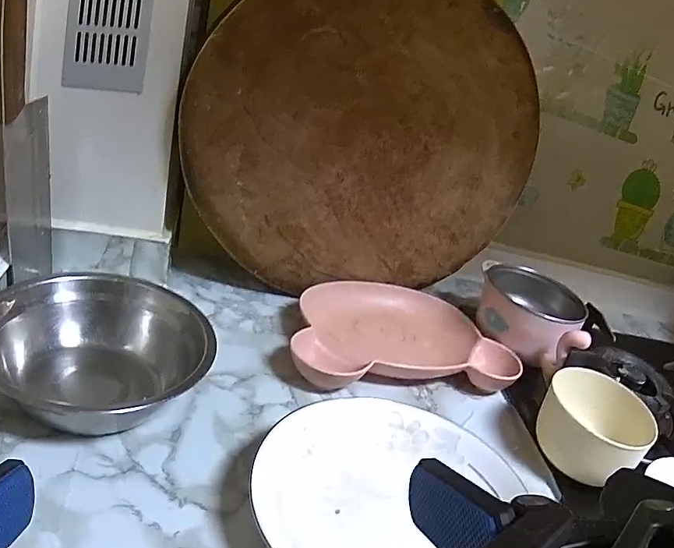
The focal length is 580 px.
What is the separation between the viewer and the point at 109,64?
1.646ft

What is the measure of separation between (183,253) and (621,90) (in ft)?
2.114

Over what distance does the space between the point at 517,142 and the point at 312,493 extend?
43.3 centimetres

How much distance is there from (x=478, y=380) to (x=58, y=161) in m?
0.470

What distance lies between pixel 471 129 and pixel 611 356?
297 millimetres

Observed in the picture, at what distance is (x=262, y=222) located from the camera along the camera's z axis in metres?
0.591

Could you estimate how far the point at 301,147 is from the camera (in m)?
0.562

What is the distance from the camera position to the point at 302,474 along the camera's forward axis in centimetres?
38.8

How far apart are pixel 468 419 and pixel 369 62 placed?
0.344 metres

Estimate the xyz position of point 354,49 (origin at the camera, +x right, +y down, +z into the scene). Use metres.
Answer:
(0.023, -0.211, 0.525)

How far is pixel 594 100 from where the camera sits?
73.8cm

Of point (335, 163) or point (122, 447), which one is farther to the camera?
point (335, 163)

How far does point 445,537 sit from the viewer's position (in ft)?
0.403

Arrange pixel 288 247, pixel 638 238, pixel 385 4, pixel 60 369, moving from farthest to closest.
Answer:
pixel 638 238 > pixel 288 247 > pixel 385 4 > pixel 60 369

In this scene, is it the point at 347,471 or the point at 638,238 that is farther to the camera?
the point at 638,238

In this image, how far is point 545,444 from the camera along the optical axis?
0.471 m

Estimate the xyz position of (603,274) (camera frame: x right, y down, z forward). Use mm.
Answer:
(423, -6, 854)

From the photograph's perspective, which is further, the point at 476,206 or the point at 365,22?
the point at 476,206

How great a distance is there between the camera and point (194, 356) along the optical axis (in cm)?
43.9

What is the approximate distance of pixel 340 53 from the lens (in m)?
0.523

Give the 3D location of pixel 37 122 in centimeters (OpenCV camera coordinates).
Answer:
(-26.6, -14.4, 47.0)

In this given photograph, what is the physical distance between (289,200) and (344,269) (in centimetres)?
10.5

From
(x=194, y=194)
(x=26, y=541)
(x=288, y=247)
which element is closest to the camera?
(x=26, y=541)
